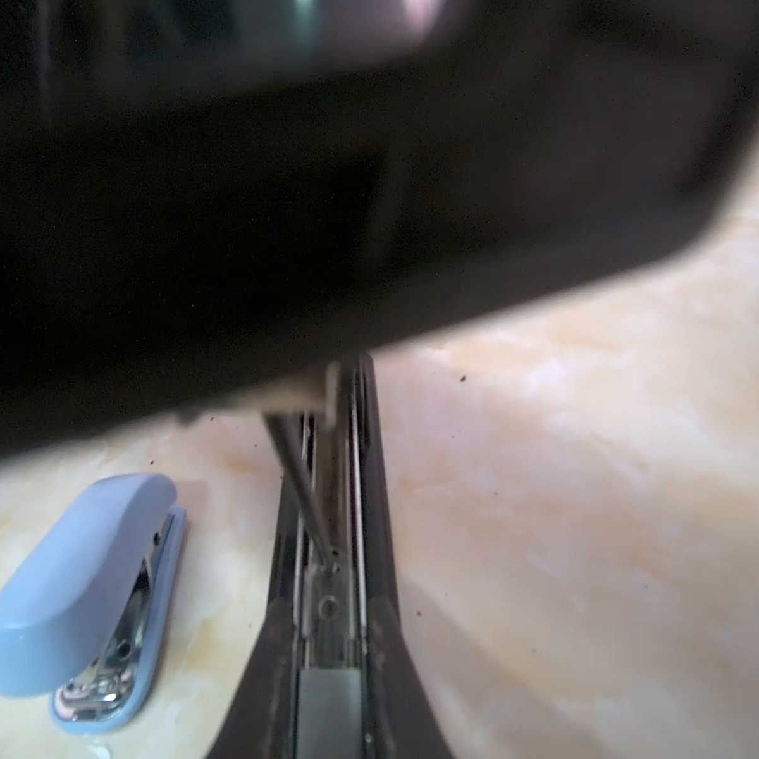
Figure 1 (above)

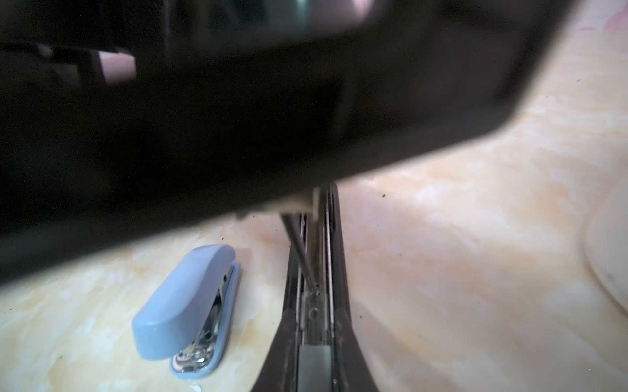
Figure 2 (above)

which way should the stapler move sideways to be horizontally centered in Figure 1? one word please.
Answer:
Right.
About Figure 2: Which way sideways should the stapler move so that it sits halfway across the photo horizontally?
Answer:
Right.
